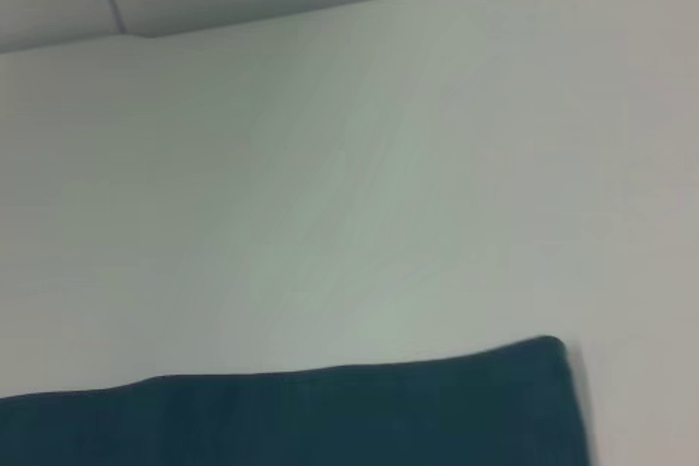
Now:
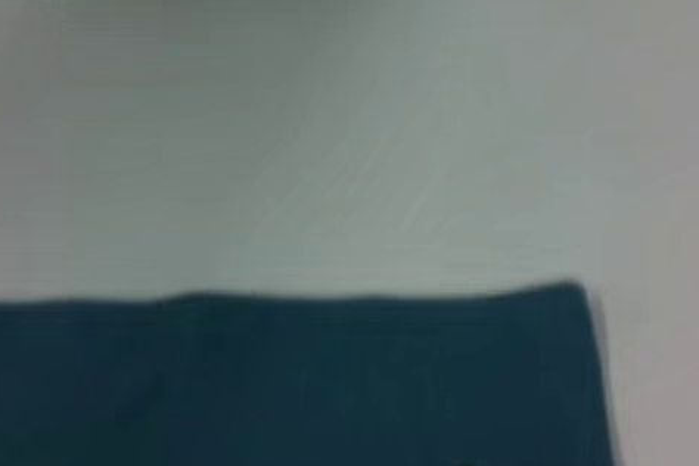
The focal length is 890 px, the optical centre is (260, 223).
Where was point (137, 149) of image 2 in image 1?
[97, 217]
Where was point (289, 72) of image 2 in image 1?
[247, 120]
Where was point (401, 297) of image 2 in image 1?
[375, 357]
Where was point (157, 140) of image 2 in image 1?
[116, 205]
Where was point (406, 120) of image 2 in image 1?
[367, 161]
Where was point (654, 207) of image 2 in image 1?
[626, 234]
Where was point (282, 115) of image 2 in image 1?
[242, 167]
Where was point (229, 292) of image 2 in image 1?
[197, 367]
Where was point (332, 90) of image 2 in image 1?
[291, 135]
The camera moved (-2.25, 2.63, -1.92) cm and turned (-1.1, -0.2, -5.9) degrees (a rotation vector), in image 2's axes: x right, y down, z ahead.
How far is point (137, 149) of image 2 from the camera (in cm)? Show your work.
Same point in image 1: (97, 217)
Lens distortion: small
With the camera's turn undone = (97, 217) rotated by (1.1, 0.2, 5.9) degrees = (102, 183)
Disparity in x = 102 - 137 = -35 px
Pixels from centre = 102 - 260 = -158 px
Depth = (focal length * move right - pixels from centre * move ahead) / disparity = (890 * (-2.25) - (-158) * (-1.92)) / (-35) = (-2002.5 - 303.36) / (-35) = -2305.86 / (-35) = 65.9 cm
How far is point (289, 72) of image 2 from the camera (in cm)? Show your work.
Same point in image 1: (247, 120)
Lens distortion: small
With the camera's turn undone = (247, 120) rotated by (1.1, 0.2, 5.9) degrees = (262, 102)
Disparity in y = 102 - 72 = 30 px
Pixels from centre = 102 - 223 = -121 px
Depth = (focal length * move down - pixels from centre * move ahead) / disparity = (890 * 2.63 - (-121) * (-1.92)) / 30 = (2340.7 - 232.32) / 30 = 2108.38 / 30 = 70.3 cm
